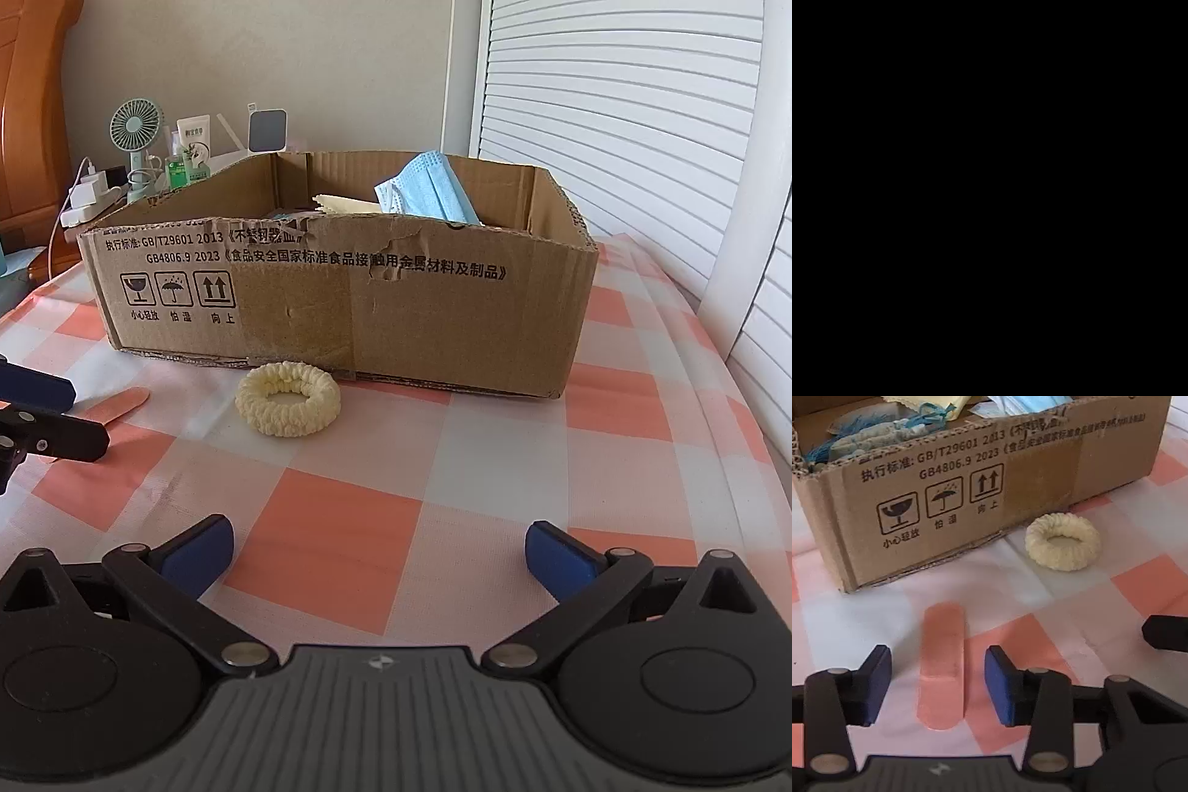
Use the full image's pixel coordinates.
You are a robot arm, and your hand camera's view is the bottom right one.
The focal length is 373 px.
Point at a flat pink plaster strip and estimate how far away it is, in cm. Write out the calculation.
Position in the image: (942, 665)
Edge pixels: (919, 665), (965, 666)
Apparent span = sqrt((965 - 919)**2 + (666 - 665)**2) = 46 px
Real span ~ 2.1 cm
Distance from the camera = focal length * real span / apparent span = 373 * 2.1 / 46 = 17.0 cm
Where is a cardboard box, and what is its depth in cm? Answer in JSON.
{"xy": [993, 491], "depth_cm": 19.4}
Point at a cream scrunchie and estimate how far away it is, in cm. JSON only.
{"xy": [1063, 541], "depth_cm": 21.8}
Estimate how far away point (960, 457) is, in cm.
16.8
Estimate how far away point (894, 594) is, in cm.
20.0
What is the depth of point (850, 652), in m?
0.175
